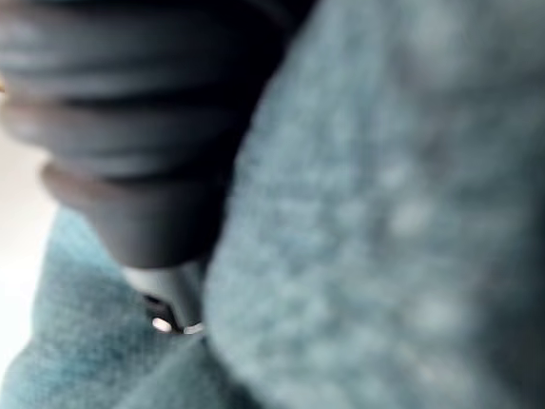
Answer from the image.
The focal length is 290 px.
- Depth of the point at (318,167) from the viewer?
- Roughly 4.6 centimetres from the viewpoint.
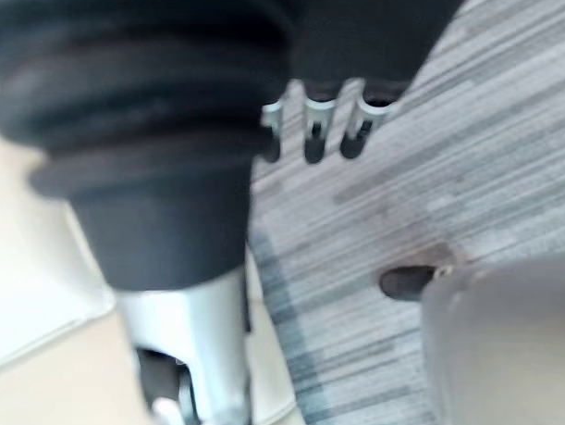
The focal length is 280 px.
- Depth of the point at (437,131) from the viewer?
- Roughly 56.6 centimetres from the viewpoint.
